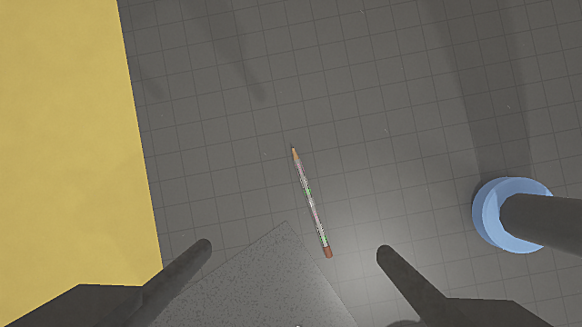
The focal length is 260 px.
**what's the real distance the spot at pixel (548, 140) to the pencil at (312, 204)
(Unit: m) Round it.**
approximately 0.31m

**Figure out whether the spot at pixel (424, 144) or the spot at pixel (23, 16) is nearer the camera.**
the spot at pixel (424, 144)

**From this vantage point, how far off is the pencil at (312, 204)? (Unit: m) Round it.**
approximately 0.32m

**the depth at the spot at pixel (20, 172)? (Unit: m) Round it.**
approximately 1.23m

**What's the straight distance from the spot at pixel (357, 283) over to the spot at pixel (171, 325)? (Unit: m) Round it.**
approximately 0.24m

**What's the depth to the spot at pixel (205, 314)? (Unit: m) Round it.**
approximately 0.33m

